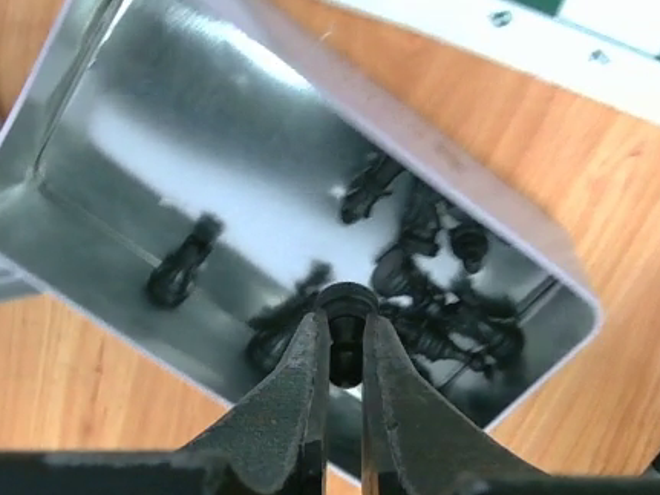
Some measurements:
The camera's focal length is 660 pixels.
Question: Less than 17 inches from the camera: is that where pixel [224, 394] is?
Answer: yes

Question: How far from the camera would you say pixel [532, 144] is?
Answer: 9.3 inches

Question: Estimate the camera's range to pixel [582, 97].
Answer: 9.0 inches

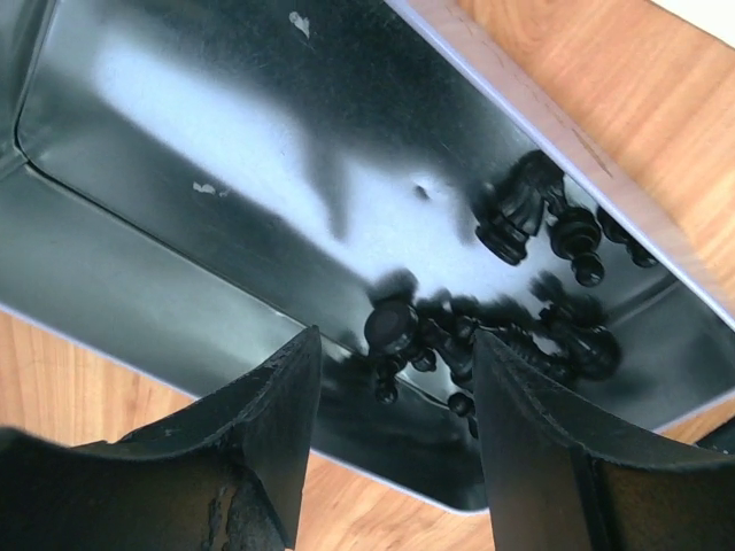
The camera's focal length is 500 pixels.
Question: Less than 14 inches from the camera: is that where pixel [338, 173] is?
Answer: yes

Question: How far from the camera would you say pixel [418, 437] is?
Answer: 7.5 inches

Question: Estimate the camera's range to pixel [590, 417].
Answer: 3.2 inches

